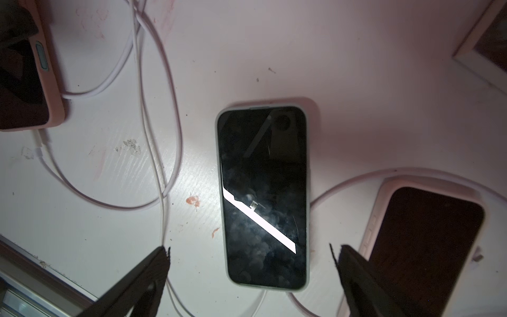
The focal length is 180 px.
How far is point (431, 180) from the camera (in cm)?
14.0
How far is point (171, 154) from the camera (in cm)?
16.0
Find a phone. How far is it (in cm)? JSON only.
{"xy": [261, 134], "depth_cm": 13.8}
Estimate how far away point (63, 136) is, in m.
0.167
